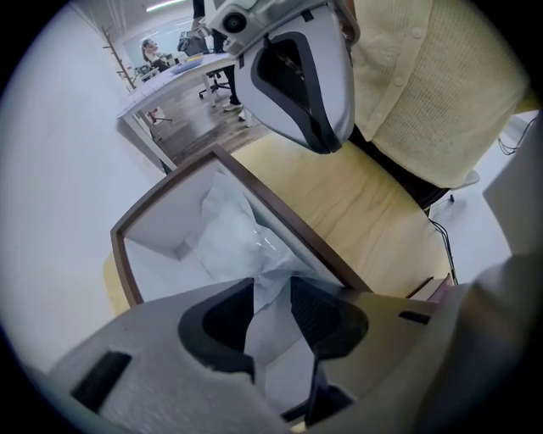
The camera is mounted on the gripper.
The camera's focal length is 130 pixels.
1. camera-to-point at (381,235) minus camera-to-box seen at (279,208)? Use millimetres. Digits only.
99
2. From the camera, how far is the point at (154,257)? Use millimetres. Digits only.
101
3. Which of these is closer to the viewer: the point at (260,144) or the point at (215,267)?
point at (215,267)
